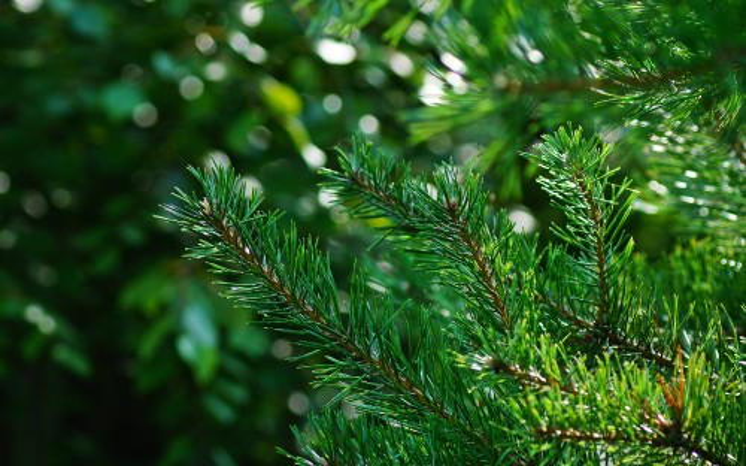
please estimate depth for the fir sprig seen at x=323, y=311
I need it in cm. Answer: The camera is separated from the fir sprig seen at x=323, y=311 by 98.9 cm.
